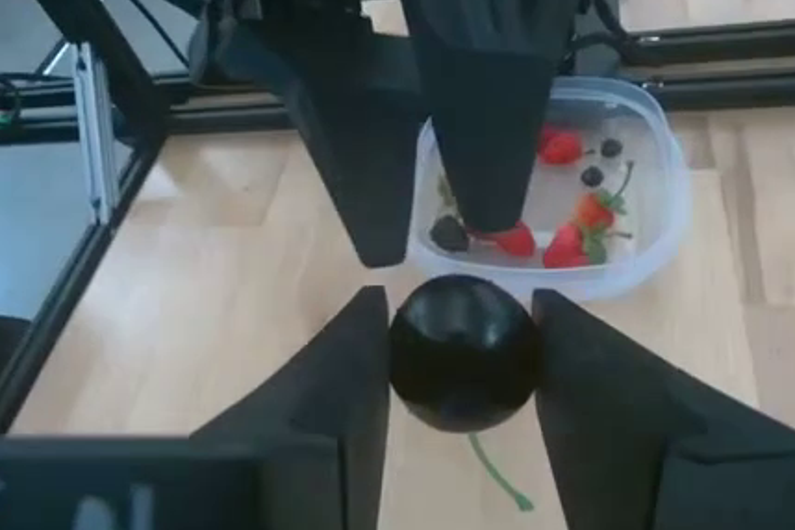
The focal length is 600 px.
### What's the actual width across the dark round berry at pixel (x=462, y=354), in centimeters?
Approximately 2.4 cm.

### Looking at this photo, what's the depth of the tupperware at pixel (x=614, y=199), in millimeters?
Roughly 409 mm.

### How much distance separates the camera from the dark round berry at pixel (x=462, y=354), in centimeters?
I'd estimate 8.7 cm.

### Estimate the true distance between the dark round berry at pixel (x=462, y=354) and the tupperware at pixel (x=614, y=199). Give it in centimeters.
That's roughly 35.1 cm.

